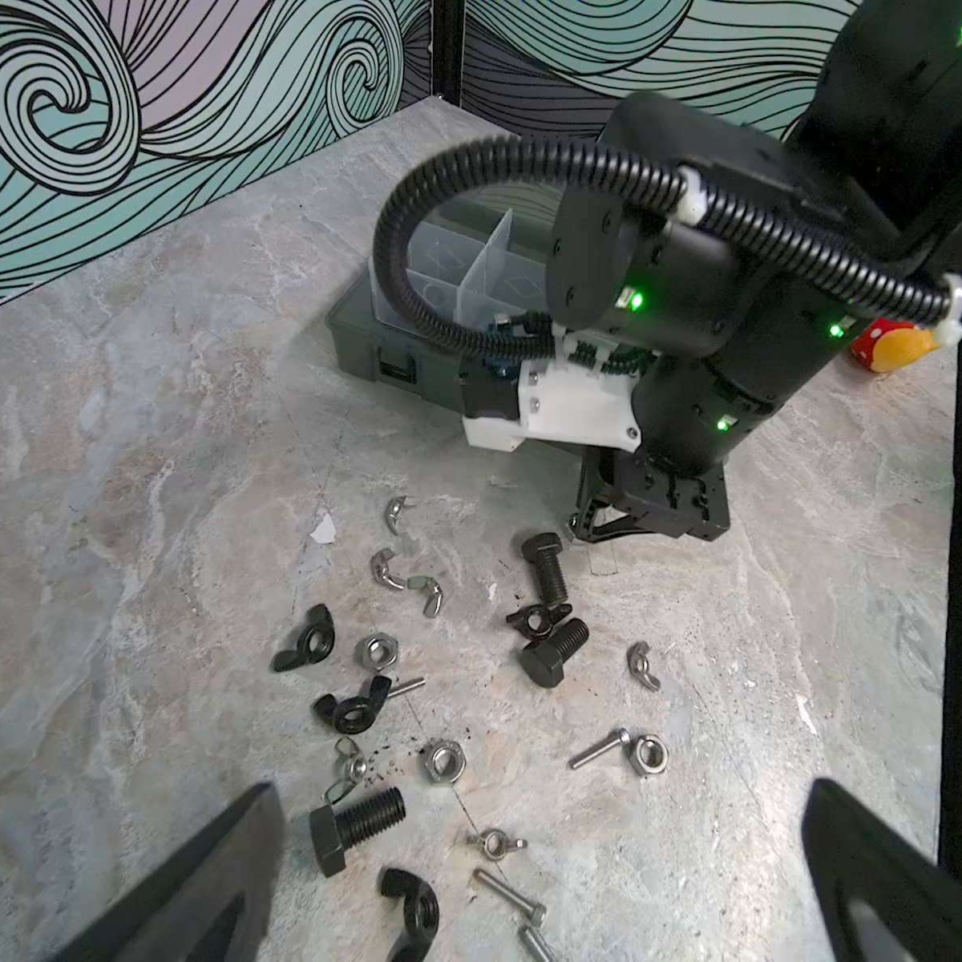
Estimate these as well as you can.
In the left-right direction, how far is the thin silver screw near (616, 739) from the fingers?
Roughly 3.9 centimeters to the right for the thin silver screw near (616, 739).
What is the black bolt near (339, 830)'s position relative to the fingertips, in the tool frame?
Approximately 9.4 centimeters to the left, 15.4 centimeters down and 9.3 centimeters forward.
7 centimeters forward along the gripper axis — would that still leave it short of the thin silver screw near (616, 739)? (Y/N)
Y
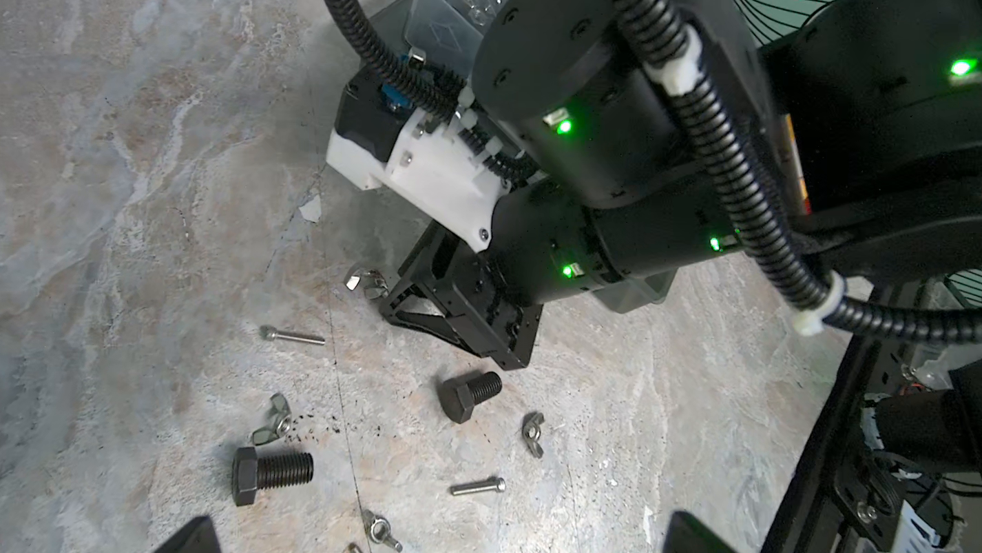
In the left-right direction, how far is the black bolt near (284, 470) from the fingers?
Roughly 8.6 centimeters to the left for the black bolt near (284, 470).
